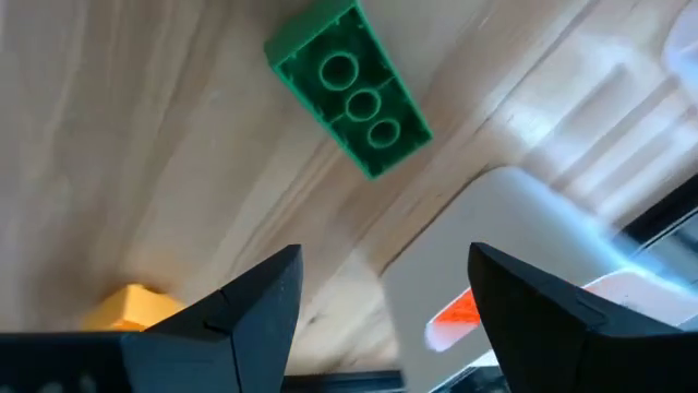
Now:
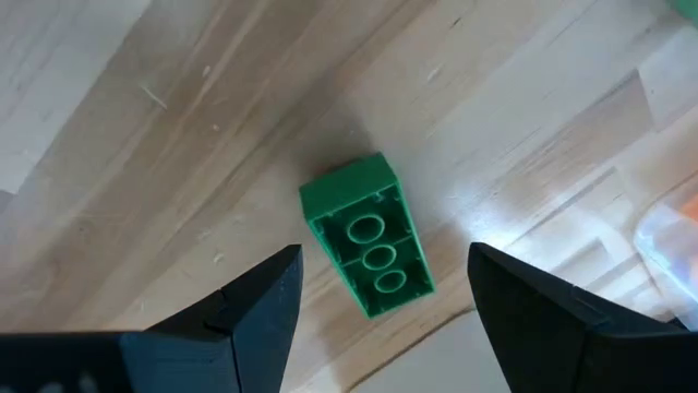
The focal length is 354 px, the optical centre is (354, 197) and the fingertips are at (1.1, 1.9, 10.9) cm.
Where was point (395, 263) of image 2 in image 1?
[382, 111]
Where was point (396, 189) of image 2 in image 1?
[356, 12]
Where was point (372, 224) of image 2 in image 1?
[345, 65]
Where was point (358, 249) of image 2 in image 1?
[340, 100]
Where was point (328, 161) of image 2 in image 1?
[287, 6]
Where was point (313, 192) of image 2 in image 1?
[276, 40]
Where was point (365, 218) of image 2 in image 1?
[333, 58]
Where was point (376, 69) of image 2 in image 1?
out of view
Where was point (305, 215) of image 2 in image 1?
[271, 62]
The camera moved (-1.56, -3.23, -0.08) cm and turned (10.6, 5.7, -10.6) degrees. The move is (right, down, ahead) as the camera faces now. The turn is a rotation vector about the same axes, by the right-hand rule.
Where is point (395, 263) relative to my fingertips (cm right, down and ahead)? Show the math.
Match in image 1: (382, 111)
Lens distortion: small
Without the rotation = (382, 111) rotated by (-10.6, -5.7, 10.6) degrees = (355, 181)
Parallax in y = 181 - 263 = -82 px
Pixels from centre = 181 - 197 = -16 px
Depth = (focal length × move down - pixels from centre × move ahead) / parallax = (354 × (-3.23) - (-16) × (-0.08)) / (-82) = (-1143.42 - 1.28) / (-82) = -1144.7 / (-82) = 14.0 cm
Right of the camera = (x - centre x) × depth / focal length = (395 - 354) × 14.0 / 354 = 1.6 cm
Down from the camera = (y - centre y) × depth / focal length = (263 - 197) × 14.0 / 354 = 2.6 cm
Offset = (right, down, depth) - fingertips = (1.6, 2.6, 14.0) - (1.1, 1.9, 10.9) = (0.5, 0.7, 3.1) cm
Between the fingers? no
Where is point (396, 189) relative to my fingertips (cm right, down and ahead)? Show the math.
Match in image 1: (356, 12)
Lens distortion: small
Without the rotation = (356, 12) rotated by (-10.6, -5.7, 10.6) degrees = (348, 89)
Parallax in y = 89 - 189 = -100 px
Pixels from centre = 89 - 197 = -108 px
Depth = (focal length × move down - pixels from centre × move ahead) / parallax = (354 × (-3.23) - (-108) × (-0.08)) / (-100) = (-1143.42 - 8.64) / (-100) = -1152.06 / (-100) = 11.5 cm
Right of the camera = (x - centre x) × depth / focal length = (396 - 354) × 11.5 / 354 = 1.4 cm
Down from the camera = (y - centre y) × depth / focal length = (189 - 197) × 11.5 / 354 = -0.3 cm
Offset = (right, down, depth) - fingertips = (1.4, -0.3, 11.5) - (1.1, 1.9, 10.9) = (0.3, -2.2, 0.6) cm
Between the fingers? maybe
